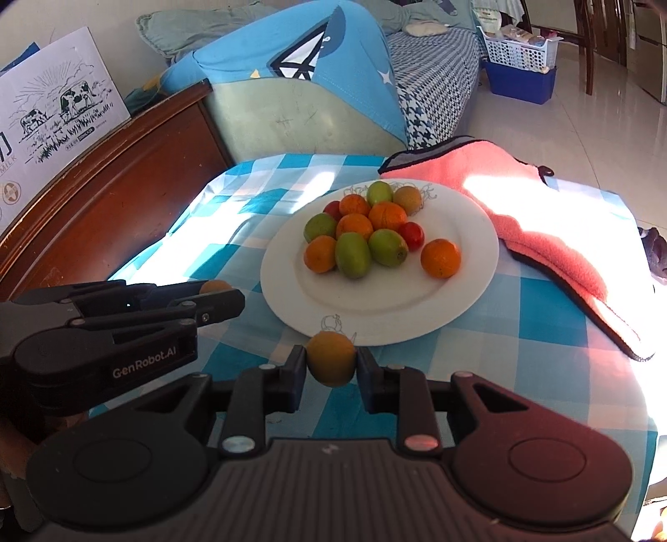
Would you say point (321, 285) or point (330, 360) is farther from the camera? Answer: point (321, 285)
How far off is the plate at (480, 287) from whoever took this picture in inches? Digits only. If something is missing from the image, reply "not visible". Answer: 7.8
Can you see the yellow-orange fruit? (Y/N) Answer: Y
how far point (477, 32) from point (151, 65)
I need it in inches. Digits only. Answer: 62.9
